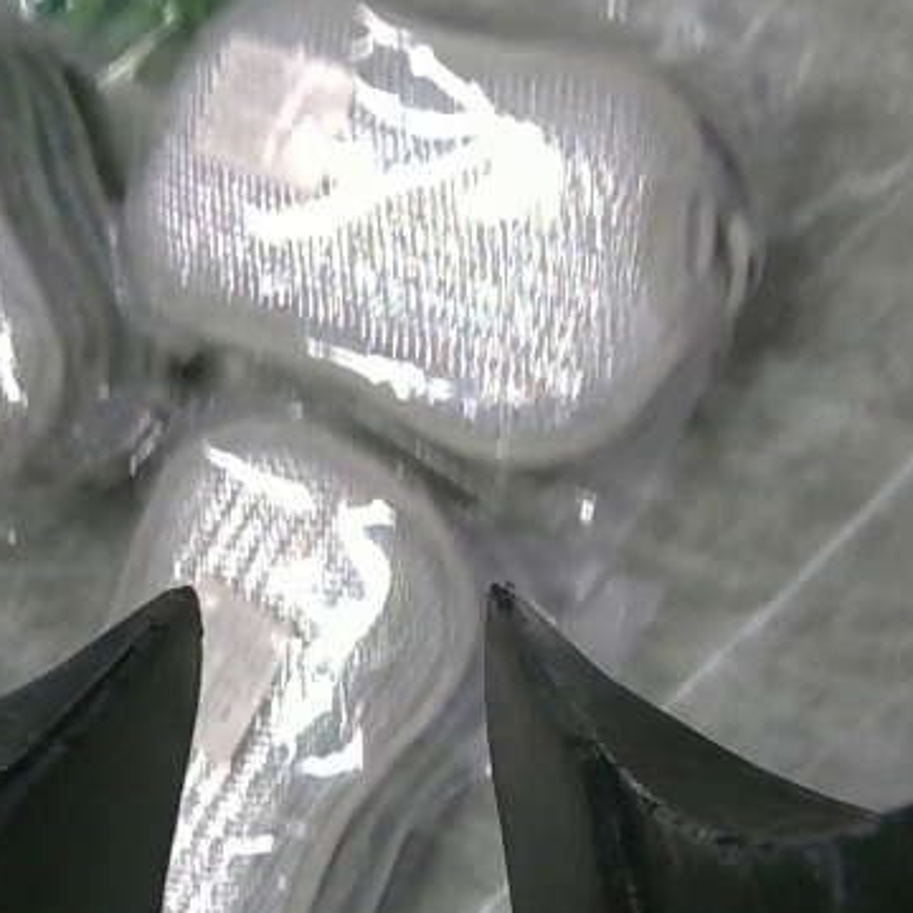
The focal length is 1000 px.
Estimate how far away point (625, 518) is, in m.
0.263
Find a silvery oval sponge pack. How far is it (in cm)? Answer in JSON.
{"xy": [480, 234], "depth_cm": 22.1}
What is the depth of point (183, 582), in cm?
24.8
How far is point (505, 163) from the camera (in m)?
0.218
